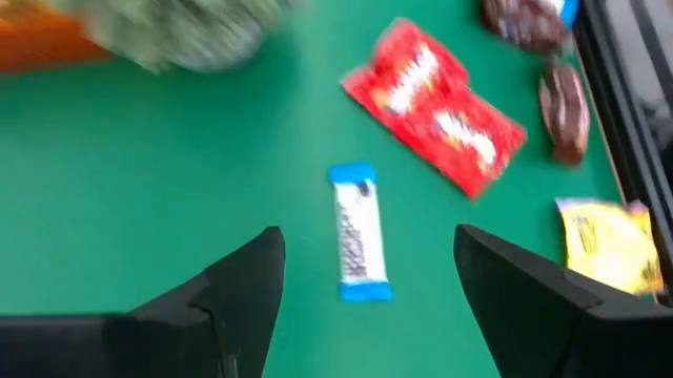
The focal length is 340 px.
### If the robot must leave behind whichever item appears nearer the top of the photo, which of the blue-white bar or the red packet @ [433, 105] does it take?
The blue-white bar.

### A caption banner slides in from one edge of the photo. From which edge, top or bottom, must it come to cover the blue-white bar before the red packet @ [433, 105]?
Bottom.

